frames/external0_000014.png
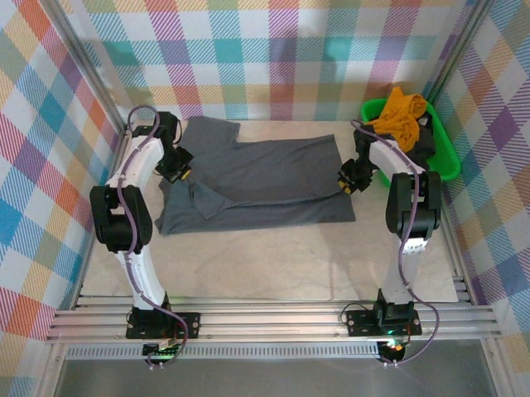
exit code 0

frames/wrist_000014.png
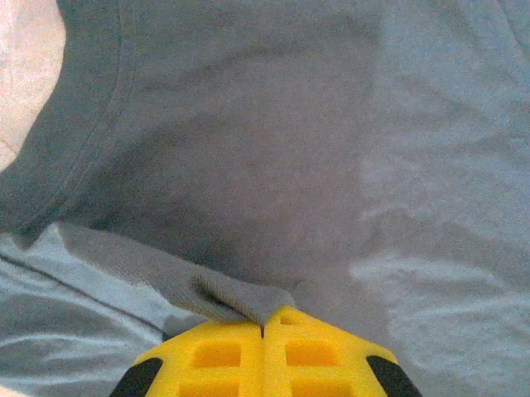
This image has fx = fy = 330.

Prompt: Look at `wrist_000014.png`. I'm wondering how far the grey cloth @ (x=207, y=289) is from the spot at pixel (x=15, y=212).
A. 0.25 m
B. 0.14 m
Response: B

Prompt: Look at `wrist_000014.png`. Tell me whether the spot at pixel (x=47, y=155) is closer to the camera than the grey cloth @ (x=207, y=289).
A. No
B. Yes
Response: A

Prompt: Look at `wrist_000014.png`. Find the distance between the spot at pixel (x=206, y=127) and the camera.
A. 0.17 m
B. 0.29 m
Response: A

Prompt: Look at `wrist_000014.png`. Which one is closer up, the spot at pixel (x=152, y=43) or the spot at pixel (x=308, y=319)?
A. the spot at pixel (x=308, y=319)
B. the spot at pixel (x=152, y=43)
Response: A

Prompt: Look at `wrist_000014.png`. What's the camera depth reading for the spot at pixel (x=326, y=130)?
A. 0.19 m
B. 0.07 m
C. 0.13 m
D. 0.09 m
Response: A

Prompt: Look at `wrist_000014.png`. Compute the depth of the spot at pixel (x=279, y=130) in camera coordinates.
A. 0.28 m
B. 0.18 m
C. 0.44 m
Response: B

